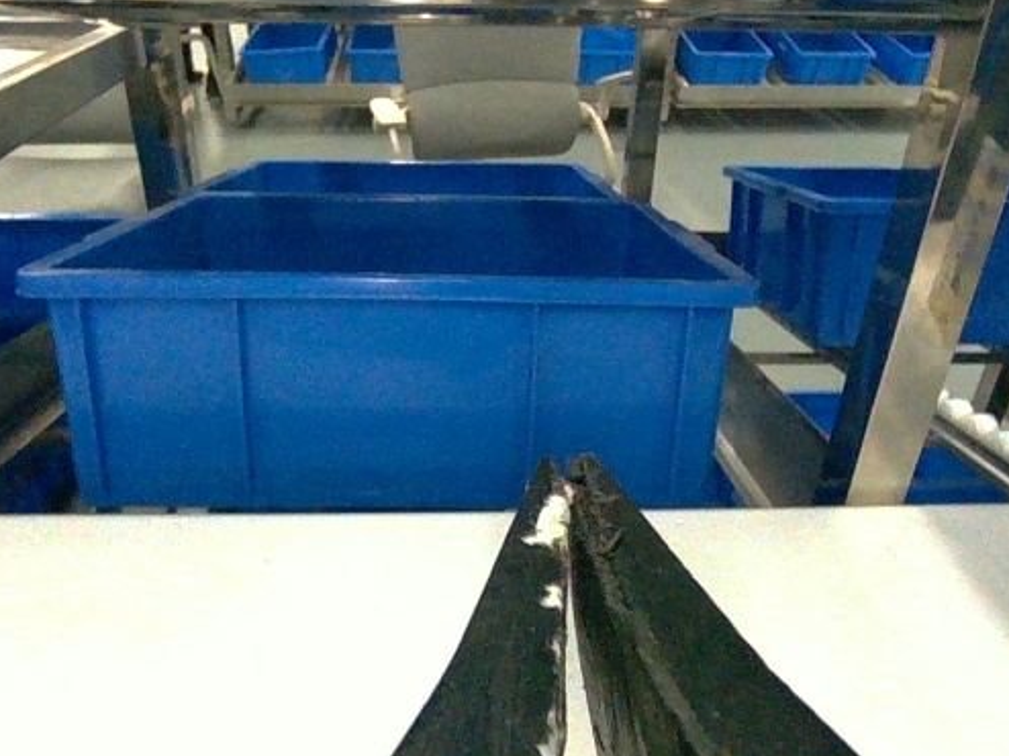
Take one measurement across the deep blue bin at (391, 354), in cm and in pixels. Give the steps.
Physical size: about 42.5 cm
Edge pixels: (58, 348), (722, 360)
Size in pixels = sqrt((722 - 58)^2 + (360 - 348)^2) = 664 px
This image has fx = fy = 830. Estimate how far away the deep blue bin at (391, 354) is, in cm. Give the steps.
Depth = focal length * physical size / size in pixels = 830 * 42.5 / 664 = 53.1 cm
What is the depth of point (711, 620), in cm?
7.2
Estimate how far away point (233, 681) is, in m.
0.385
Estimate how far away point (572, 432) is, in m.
0.550
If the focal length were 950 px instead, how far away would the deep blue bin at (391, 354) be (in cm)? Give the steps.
Depth = focal length * physical size / size in pixels = 950 * 42.5 / 664 = 60.8 cm
